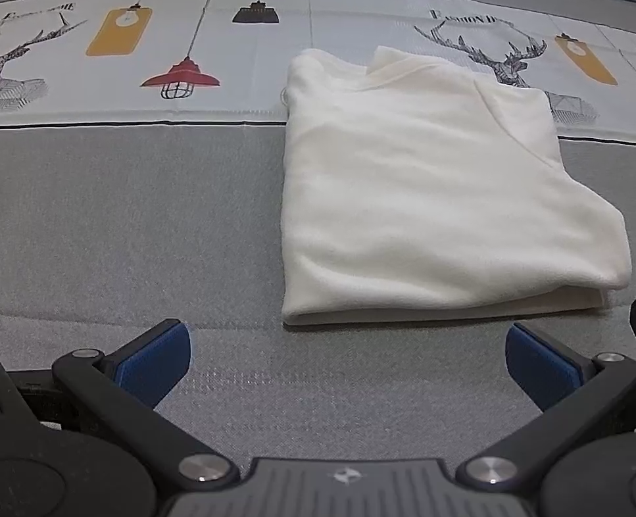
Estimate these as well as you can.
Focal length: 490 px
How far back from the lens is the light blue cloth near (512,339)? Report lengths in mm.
light blue cloth not found

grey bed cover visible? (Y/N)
Y

